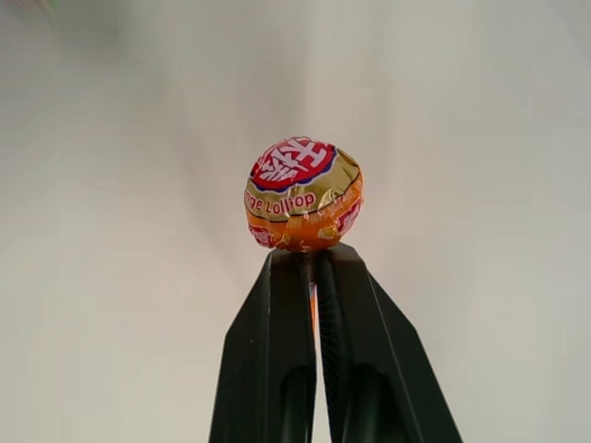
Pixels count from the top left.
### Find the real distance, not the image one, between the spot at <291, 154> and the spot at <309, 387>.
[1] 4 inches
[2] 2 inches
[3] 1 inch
[2] 2 inches

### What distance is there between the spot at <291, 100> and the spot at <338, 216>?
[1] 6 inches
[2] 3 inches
[2] 3 inches

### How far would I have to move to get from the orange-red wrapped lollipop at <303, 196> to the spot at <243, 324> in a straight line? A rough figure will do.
1 inch

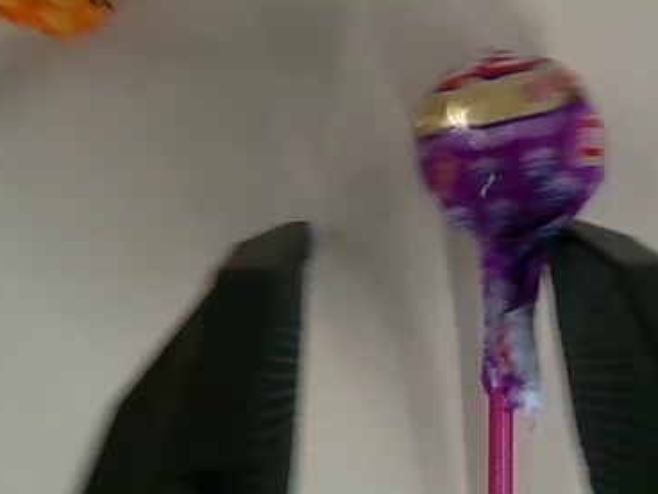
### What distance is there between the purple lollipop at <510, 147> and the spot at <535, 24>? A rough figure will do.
1 inch

